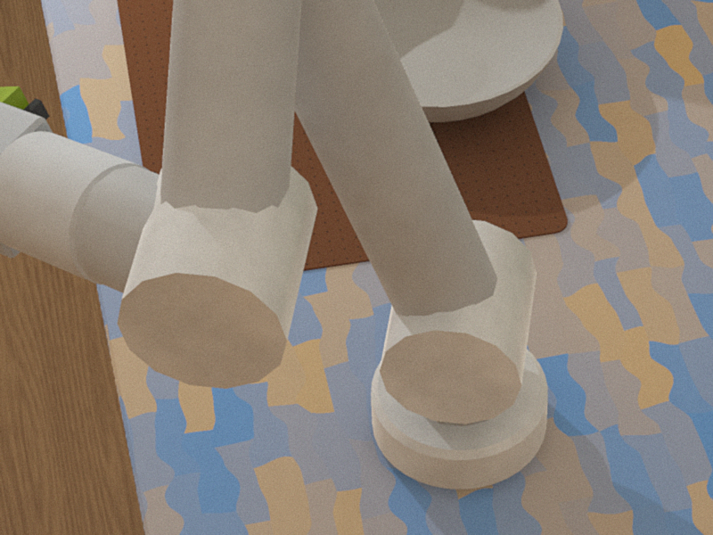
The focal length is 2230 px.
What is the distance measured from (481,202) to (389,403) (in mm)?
208

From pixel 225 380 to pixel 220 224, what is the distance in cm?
7.8

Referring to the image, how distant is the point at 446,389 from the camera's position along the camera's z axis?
123.9cm

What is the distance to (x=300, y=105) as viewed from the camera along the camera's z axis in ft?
3.684

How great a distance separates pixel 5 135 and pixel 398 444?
30.5 centimetres

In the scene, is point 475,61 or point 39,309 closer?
point 475,61

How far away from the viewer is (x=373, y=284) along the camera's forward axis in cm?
140.7

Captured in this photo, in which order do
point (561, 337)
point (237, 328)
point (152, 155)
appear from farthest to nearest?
point (152, 155) → point (561, 337) → point (237, 328)

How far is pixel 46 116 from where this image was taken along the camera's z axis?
1185 millimetres

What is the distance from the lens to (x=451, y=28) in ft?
5.128

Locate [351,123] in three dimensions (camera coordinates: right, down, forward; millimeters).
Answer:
(-2, -72, 1120)

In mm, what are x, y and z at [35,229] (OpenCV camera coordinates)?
(-157, -19, 1089)

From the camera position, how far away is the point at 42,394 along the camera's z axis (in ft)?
8.125

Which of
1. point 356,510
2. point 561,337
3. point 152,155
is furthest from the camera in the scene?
point 152,155

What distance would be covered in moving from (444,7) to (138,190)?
555mm

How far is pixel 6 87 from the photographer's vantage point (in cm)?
118.0

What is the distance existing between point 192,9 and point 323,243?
42.1 cm

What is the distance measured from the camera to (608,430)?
132.0cm

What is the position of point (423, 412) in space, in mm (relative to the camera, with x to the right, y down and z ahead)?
(38, 82, 1256)

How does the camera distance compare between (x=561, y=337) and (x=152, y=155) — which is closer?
(x=561, y=337)

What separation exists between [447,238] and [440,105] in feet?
0.899

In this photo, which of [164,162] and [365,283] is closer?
[164,162]

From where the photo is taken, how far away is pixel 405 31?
1.562m
